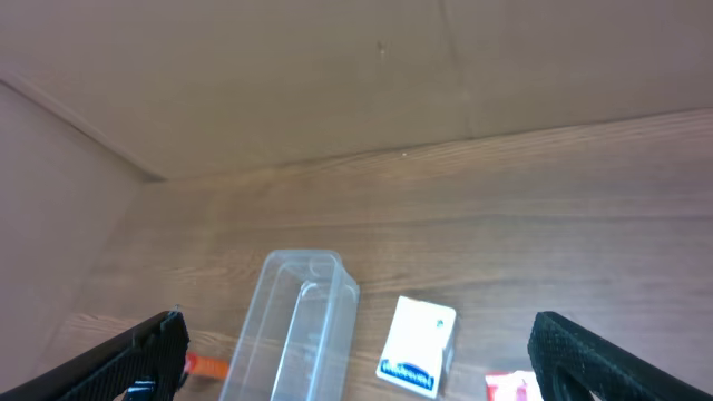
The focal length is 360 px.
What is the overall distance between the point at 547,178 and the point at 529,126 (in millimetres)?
98

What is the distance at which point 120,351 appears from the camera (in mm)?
71

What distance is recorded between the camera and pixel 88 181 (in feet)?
3.04

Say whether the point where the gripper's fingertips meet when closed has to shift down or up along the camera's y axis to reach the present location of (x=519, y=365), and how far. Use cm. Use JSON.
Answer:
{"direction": "down", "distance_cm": 16.7}

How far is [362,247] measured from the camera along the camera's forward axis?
0.62 metres

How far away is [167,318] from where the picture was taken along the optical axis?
89 mm

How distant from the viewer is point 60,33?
61.8 cm

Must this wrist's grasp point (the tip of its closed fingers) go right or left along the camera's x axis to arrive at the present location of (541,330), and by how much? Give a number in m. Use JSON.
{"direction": "right", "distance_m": 0.047}

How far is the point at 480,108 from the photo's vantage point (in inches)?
22.81

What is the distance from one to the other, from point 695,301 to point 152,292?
0.91 metres

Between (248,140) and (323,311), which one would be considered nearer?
(323,311)

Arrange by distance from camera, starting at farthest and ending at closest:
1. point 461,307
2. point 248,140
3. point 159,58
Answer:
point 248,140
point 159,58
point 461,307

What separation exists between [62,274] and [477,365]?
3.174 ft

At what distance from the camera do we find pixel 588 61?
475mm

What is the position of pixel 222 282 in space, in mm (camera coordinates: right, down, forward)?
(-258, 164, 711)

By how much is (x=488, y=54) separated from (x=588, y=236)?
282 millimetres

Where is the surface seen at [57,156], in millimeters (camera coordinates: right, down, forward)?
(-713, -103, 862)

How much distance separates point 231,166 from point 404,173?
0.45m

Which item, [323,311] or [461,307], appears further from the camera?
[323,311]

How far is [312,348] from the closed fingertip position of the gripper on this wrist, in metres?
0.51

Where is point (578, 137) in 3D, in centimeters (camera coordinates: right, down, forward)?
(35.3, -9.6, 56.1)

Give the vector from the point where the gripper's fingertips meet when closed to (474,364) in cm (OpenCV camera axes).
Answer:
(15.4, 17.6, 36.2)

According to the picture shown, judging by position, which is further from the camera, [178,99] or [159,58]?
[178,99]

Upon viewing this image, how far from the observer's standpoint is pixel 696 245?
425 millimetres

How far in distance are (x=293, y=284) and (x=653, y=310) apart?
1.582 ft

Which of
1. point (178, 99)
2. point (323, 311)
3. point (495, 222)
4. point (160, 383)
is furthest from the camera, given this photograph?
point (178, 99)

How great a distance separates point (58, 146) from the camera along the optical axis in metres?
0.86
